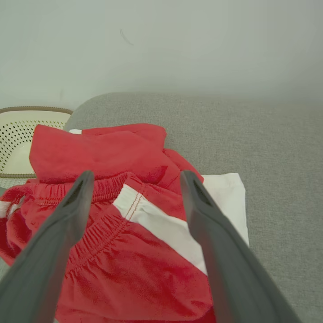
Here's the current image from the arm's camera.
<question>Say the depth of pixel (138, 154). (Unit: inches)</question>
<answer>7.4</answer>
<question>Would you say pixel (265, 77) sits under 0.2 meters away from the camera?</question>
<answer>No</answer>
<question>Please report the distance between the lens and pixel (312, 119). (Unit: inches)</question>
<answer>13.0</answer>
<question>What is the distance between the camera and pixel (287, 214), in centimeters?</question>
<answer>24.0</answer>
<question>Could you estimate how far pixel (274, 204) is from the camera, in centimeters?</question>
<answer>24.6</answer>
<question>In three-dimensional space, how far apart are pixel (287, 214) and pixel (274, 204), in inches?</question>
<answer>0.6</answer>
